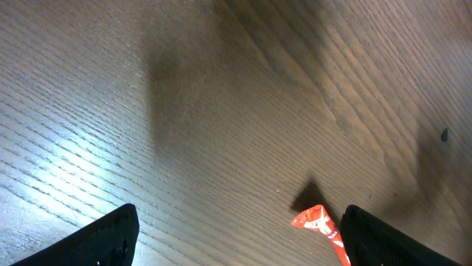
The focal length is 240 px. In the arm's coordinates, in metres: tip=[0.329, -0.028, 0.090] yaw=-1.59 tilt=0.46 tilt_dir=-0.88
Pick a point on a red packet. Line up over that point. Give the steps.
Red packet: pixel (313, 220)
Spot straight below the gripper: (191, 155)
Offset right in the picture ~ 0.110 m
Offset up in the picture ~ -0.068 m
Picture right, in the arm's axes = (cos(yaw), sin(yaw)) = (cos(-1.59), sin(-1.59)) = (-0.019, -1.000)
Picture up, in the arm's axes = (-sin(yaw), cos(yaw)) = (1.000, -0.019)
Move = offset right * picture right + offset up * picture up = 0.110 * (-0.019, -1.000) + (-0.068) * (1.000, -0.019) = (-0.070, -0.109) m
Target = tip + move = (0.329, -0.028) + (-0.070, -0.109) = (0.259, -0.137) m
Distance to move = sqrt((-0.070)**2 + (-0.109)**2) = 0.130 m
Lined up already (within 0.02 m)? 0.130 >= 0.02, so no
